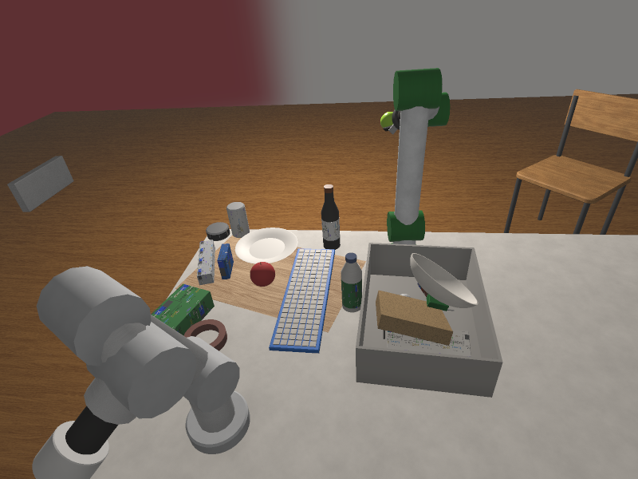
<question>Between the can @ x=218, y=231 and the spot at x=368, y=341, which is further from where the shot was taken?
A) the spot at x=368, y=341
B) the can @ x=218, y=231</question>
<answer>B)</answer>
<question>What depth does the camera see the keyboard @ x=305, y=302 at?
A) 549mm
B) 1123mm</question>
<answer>B)</answer>
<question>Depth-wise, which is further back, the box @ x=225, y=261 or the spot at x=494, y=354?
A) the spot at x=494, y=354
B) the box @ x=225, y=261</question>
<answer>B)</answer>
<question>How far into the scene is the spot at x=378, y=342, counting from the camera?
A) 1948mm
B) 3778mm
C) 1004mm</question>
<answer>C)</answer>
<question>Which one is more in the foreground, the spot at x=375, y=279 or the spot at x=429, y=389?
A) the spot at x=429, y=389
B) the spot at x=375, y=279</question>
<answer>A)</answer>
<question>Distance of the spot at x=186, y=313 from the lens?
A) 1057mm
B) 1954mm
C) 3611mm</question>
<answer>A)</answer>
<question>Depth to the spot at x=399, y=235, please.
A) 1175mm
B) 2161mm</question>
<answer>A)</answer>
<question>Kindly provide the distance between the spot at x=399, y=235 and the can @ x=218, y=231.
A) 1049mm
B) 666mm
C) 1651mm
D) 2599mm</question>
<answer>B)</answer>
